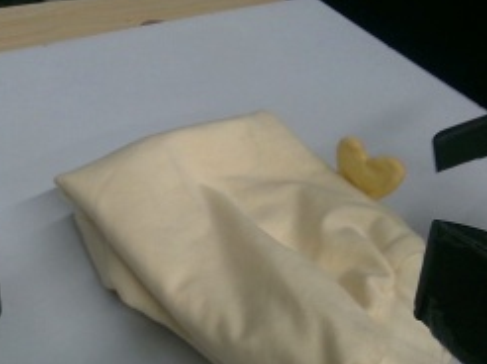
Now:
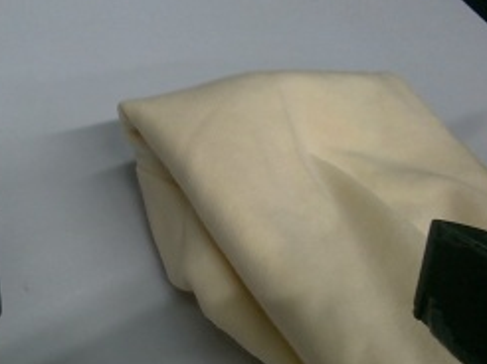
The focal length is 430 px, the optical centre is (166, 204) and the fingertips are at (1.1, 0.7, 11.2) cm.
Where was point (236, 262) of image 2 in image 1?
[132, 264]
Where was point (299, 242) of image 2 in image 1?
[175, 246]
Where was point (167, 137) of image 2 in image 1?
[83, 195]
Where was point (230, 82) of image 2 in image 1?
[128, 148]
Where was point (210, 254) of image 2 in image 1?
[119, 263]
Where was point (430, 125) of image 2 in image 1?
[291, 146]
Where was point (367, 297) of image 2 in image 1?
[223, 278]
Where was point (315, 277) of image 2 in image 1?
[183, 267]
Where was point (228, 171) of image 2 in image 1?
[124, 209]
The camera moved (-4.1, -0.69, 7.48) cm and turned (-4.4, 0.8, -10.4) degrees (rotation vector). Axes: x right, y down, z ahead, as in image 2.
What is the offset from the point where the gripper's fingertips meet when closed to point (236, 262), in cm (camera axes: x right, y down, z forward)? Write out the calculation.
Same point in image 1: (132, 264)
Lens distortion: small
Corrected for the turn = (132, 264) rotated by (4.4, -0.8, 10.4) degrees = (119, 223)
Shift in x = 119 − 236 = -117 px
Pixels from centre = 119 − 166 = -47 px
Depth = (focal length × move right − pixels from centre × move ahead) ÷ shift = (430 × (-4.1) − (-47) × 7.48) ÷ (-117) = (-1763 − (-351.56)) ÷ (-117) = -1411.44 ÷ (-117) = 12.1 cm
Right of the camera = (x − centre x) × depth ÷ focal length = (236 − 166) × 12.1 ÷ 430 = 2.0 cm
Down from the camera = (y − centre y) × depth ÷ focal length = (262 − 204) × 12.1 ÷ 430 = 1.6 cm
From the fingertips = (right, down, depth) − fingertips = (2.0, 1.6, 12.1) − (1.1, 0.7, 11.2) = (0.9, 0.9, 0.9) cm
Would the fingertips close on that exact spot? maybe
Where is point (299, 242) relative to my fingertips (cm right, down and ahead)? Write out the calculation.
Same point in image 1: (175, 246)
Lens distortion: small
Corrected for the turn = (175, 246) rotated by (4.4, -0.8, 10.4) degrees = (164, 213)
Shift in x = 164 − 299 = -135 px
Pixels from centre = 164 − 166 = -2 px
Depth = (focal length × move right − pixels from centre × move ahead) ÷ shift = (430 × (-4.1) − (-2) × 7.48) ÷ (-135) = (-1763 − (-14.96)) ÷ (-135) = -1748.04 ÷ (-135) = 12.9 cm
Right of the camera = (x − centre x) × depth ÷ focal length = (299 − 166) × 12.9 ÷ 430 = 4.0 cm
Down from the camera = (y − centre y) × depth ÷ focal length = (242 − 204) × 12.9 ÷ 430 = 1.1 cm
From the fingertips = (right, down, depth) − fingertips = (4.0, 1.1, 12.9) − (1.1, 0.7, 11.2) = (2.9, 0.4, 1.7) cm
Would the fingertips close on that exact spot? maybe
